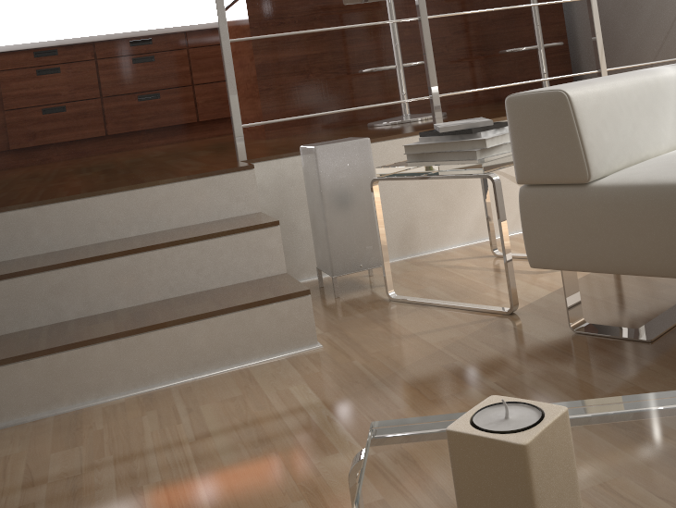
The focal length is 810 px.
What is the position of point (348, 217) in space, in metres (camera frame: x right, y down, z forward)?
(0.03, -0.11, 2.59)

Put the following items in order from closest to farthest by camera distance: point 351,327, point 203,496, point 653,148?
point 203,496
point 653,148
point 351,327

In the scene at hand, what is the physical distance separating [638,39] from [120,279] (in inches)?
120

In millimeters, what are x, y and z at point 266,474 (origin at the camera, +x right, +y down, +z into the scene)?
(-122, 372, 1513)

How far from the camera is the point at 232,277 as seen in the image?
91.4 inches

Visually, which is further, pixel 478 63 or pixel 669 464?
pixel 478 63

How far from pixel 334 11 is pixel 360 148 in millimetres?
1779

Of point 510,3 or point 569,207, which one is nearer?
point 569,207

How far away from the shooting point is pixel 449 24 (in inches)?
169

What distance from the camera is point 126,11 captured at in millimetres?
5962

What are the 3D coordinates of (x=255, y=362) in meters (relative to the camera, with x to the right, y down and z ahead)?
(-0.20, 0.26, 2.11)

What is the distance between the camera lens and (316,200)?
103 inches

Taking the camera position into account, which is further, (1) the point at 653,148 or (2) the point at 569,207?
(1) the point at 653,148

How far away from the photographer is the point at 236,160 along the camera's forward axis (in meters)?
2.85

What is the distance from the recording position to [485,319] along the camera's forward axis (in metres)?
2.16

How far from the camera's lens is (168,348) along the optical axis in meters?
2.04

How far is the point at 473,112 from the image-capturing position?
12.2 ft

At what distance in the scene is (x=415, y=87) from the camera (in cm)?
428

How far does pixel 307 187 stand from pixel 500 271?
0.68m

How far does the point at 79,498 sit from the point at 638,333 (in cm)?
119

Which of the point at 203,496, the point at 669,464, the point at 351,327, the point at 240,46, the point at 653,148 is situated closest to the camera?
the point at 669,464

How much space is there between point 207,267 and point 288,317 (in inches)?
12.4

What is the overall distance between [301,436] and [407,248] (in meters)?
1.45
